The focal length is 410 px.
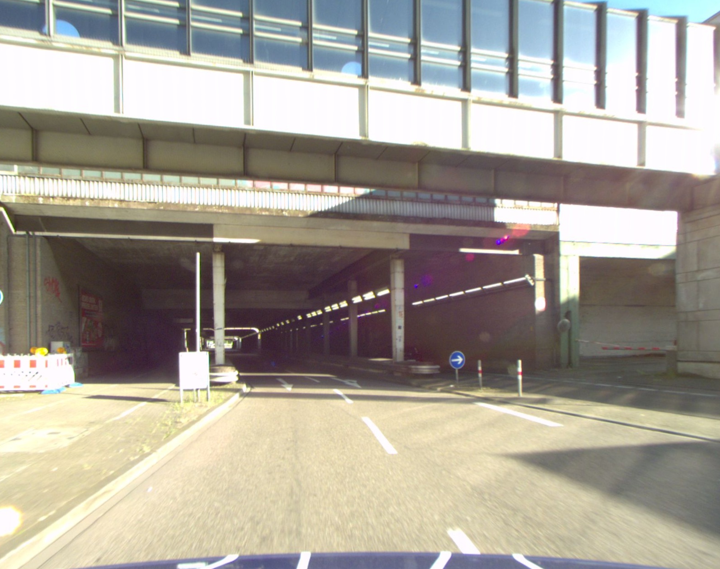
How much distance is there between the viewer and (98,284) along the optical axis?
1988 cm

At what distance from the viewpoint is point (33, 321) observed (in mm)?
12785

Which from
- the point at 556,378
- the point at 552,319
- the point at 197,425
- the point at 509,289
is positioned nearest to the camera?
the point at 197,425

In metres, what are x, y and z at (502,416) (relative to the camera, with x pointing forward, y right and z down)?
(9.08, 3.03, 2.88)

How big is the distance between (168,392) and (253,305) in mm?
23001

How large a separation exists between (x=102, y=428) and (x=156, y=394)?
5.05 meters

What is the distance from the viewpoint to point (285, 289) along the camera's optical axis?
34.7 m

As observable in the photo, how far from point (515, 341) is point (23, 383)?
20.2m

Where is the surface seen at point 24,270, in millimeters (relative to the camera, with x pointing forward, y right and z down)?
(12978, -11465, -547)

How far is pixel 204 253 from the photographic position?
66.2 feet

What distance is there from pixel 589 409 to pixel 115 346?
23251 mm

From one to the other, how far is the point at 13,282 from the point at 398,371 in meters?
14.5

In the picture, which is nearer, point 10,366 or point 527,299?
point 10,366

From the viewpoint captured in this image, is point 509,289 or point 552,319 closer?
point 552,319

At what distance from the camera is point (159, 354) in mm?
38114

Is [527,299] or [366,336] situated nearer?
[527,299]

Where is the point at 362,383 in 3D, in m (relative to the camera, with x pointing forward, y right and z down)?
(16.70, 0.05, 4.06)

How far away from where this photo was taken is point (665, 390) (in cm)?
1352

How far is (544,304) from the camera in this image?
65.4 ft

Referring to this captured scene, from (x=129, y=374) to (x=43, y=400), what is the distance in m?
9.40

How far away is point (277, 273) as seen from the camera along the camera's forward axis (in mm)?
26879

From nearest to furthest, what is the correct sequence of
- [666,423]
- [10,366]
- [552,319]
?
[666,423]
[10,366]
[552,319]

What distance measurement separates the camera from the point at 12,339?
12.5m
